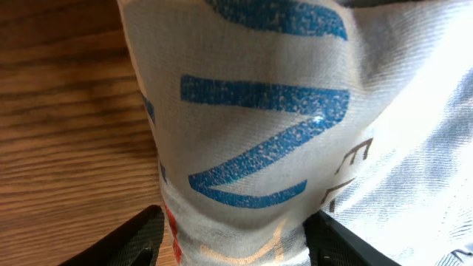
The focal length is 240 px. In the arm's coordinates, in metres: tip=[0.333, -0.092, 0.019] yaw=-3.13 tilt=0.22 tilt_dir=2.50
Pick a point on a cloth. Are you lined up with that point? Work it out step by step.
Cloth: pixel (307, 93)
Spot straight below the gripper: (234, 218)
Gap right in the picture ≈ 0.017 m
Gap up in the picture ≈ 0.056 m
Picture right, in the arm's axes = (cos(yaw), sin(yaw)) = (cos(-3.13), sin(-3.13)) = (-1.000, -0.012)
Picture up, in the arm's axes = (-sin(yaw), cos(yaw)) = (0.012, -1.000)
Move = gap right · picture right + gap up · picture up = 0.017 · (-1.000, -0.012) + 0.056 · (0.012, -1.000) = (-0.016, -0.056) m
Goal = tip + move = (0.333, -0.092) + (-0.016, -0.056) = (0.317, -0.148) m
Length of the move = √((-0.016)² + (-0.056)²) = 0.058 m
Lined up (within 0.02 m)? 0.058 ≥ 0.02, so no
